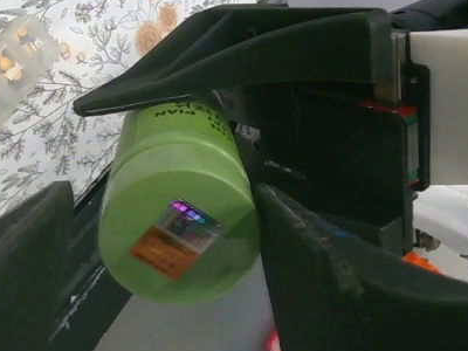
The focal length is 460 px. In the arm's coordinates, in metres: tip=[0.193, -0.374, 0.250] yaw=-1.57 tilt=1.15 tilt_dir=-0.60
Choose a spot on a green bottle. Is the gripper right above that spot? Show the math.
Green bottle: at (178, 225)
Spot straight below the gripper: (163, 194)
Offset right in the picture ≈ -0.008 m (measured in the arm's xy plane; from this camera angle, the point appears right of the landing spot)
Offset up in the picture ≈ -0.007 m
Picture right, in the arm's axes = (cos(yaw), sin(yaw)) = (cos(-1.57), sin(-1.57)) = (0.001, -1.000)
Picture up, in the arm's axes = (-sin(yaw), cos(yaw)) = (1.000, 0.001)
Move = offset right × picture right + offset up × picture up = -0.008 × (0.001, -1.000) + (-0.007) × (1.000, 0.001) = (-0.007, 0.008) m
Goal = tip + move = (0.193, -0.374) + (-0.007, 0.008) = (0.186, -0.366) m
Distance to move = √((-0.007)² + 0.008²) = 0.011 m
Lined up (within 0.02 m)? 0.011 < 0.02, so yes
